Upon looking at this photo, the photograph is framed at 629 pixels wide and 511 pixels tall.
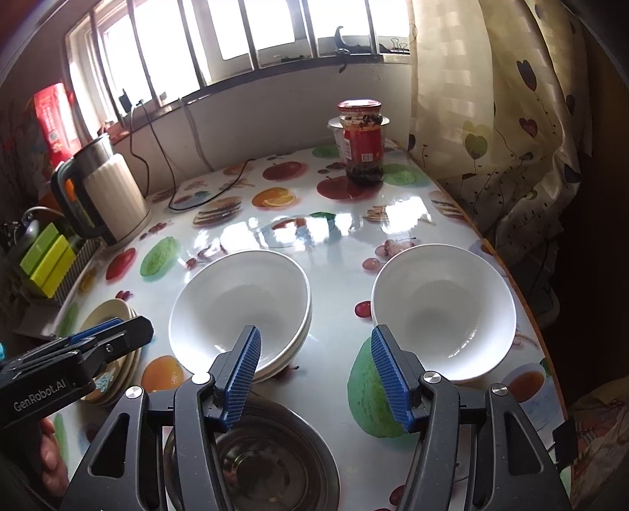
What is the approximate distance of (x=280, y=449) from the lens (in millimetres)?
138

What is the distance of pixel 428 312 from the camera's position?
0.185 metres

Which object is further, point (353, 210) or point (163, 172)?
point (163, 172)

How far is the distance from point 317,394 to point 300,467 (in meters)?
0.063

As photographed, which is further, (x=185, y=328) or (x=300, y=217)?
(x=300, y=217)

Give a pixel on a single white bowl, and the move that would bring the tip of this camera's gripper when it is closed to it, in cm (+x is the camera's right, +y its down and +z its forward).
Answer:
(444, 307), offset (10.8, -0.3, 5.1)

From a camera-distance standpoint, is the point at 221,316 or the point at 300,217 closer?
the point at 221,316

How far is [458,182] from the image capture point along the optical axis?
42.3 centimetres

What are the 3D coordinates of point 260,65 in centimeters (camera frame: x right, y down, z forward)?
(-12.5, -47.4, 41.0)

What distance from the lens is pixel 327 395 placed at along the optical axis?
0.571ft

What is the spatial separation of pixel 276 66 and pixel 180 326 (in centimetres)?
55.8

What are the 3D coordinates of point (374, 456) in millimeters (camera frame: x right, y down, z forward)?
(44, 139, 133)

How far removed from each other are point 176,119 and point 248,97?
199mm

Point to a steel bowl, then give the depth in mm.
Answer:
[260, 464], 136 mm

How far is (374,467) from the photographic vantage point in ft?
0.416

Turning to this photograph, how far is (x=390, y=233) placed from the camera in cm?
28.6

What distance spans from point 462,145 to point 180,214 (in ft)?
1.896

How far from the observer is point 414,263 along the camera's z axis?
0.589 ft

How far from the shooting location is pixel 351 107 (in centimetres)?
28.3
